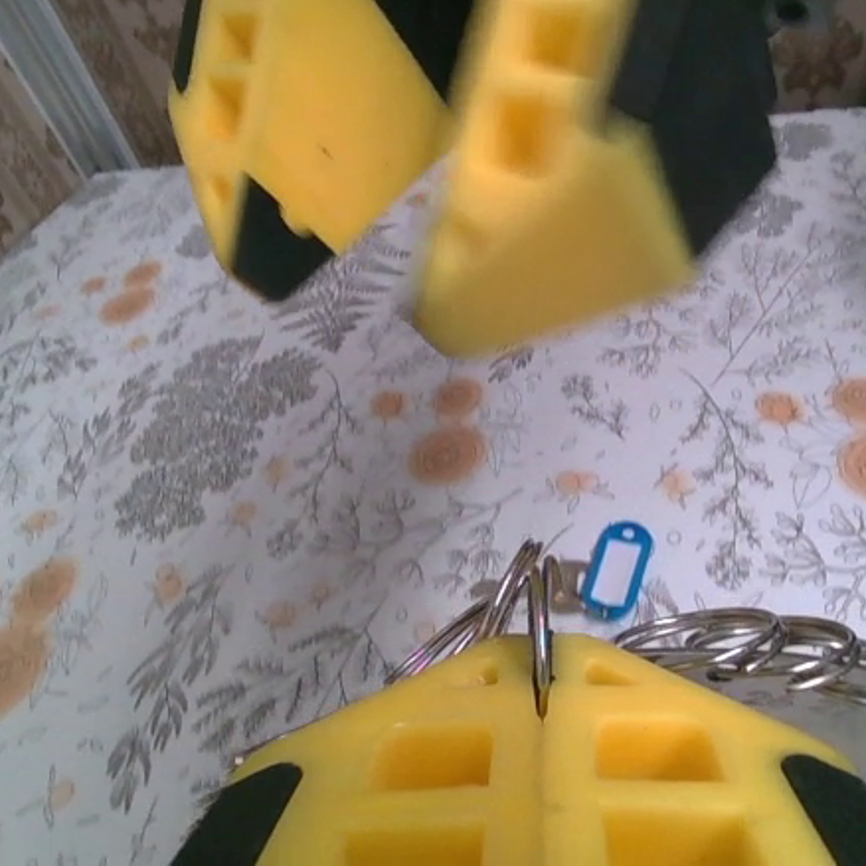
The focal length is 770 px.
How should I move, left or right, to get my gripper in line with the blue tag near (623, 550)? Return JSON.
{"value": "right"}

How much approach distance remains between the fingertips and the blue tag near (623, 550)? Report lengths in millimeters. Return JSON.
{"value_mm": 194}

